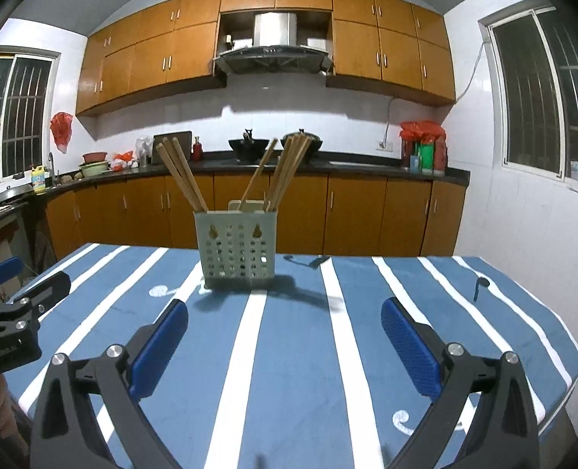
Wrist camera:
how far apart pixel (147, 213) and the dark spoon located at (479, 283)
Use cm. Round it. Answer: Approx. 195 centimetres
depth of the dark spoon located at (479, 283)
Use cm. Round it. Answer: Approx. 41 centimetres
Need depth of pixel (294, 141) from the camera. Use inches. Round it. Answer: Approx. 11 inches
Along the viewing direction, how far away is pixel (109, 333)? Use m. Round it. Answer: Approx. 0.25 metres
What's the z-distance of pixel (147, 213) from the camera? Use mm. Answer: Approx. 1580 millimetres
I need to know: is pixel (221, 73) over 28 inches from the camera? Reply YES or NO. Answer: YES
